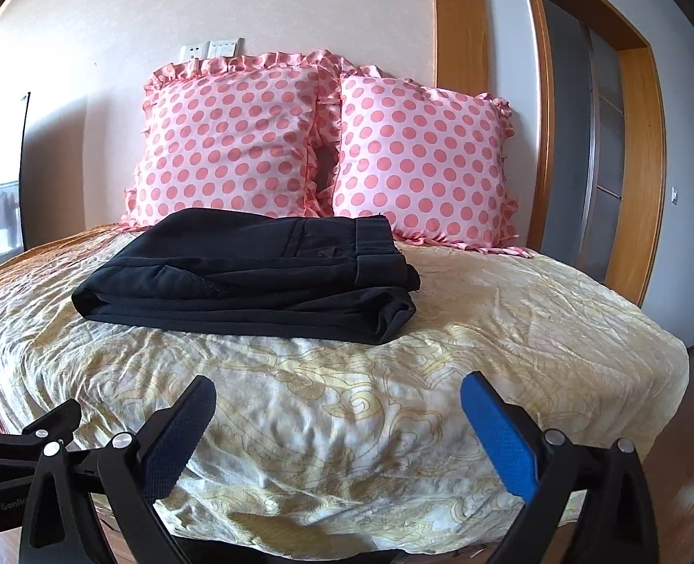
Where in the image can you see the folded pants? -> (252, 276)
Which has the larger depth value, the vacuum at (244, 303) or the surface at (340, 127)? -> not in view
